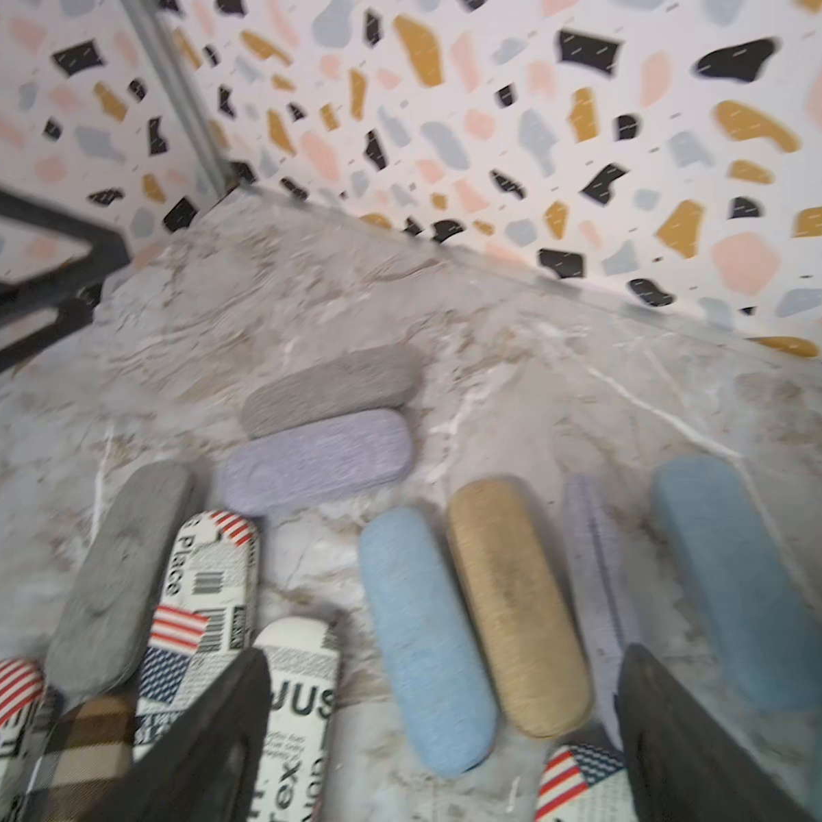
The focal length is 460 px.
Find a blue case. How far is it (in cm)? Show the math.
Location: (423, 629)
Edges: (382, 656), (470, 627)
Span in the image = sqrt((470 - 382)**2 + (656 - 627)**2) = 93 px
Real span ~ 6.1 cm
Depth = focal length * real span / span in the image = 460 * 6.1 / 93 = 30.2 cm
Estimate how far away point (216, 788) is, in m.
0.08
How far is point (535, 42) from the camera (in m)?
0.38
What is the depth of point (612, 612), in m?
0.27
